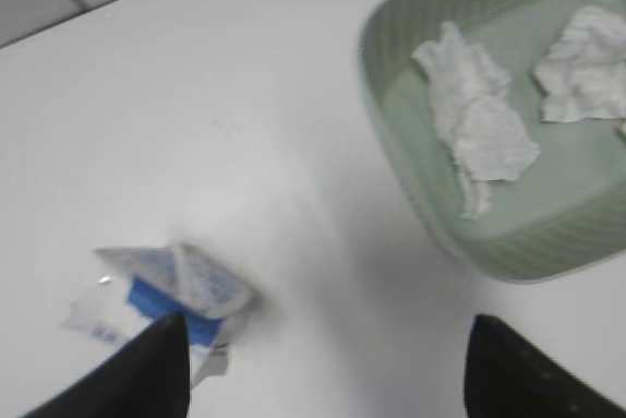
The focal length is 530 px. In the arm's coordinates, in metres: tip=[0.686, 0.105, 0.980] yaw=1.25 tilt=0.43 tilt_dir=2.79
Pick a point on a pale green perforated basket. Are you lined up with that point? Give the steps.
Pale green perforated basket: pixel (587, 202)
Going straight down, the gripper lands at: (313, 284)
Offset right in the image: about 0.160 m
Offset up in the image: about 0.051 m
Image right, in the arm's axes = (cos(yaw), sin(yaw)) = (cos(1.25), sin(1.25)) = (0.315, 0.949)
Image up, in the arm's axes = (-sin(yaw), cos(yaw)) = (-0.949, 0.315)
Move = offset right * image right + offset up * image up = 0.160 * (0.315, 0.949) + 0.051 * (-0.949, 0.315) = (0.002, 0.168) m
New position = tip + move = (0.686, 0.105) + (0.002, 0.168) = (0.688, 0.273) m
Length of the move = sqrt(0.002^2 + 0.168^2) = 0.168 m
Lined up (within 0.02 m)? 0.168 >= 0.02, so no
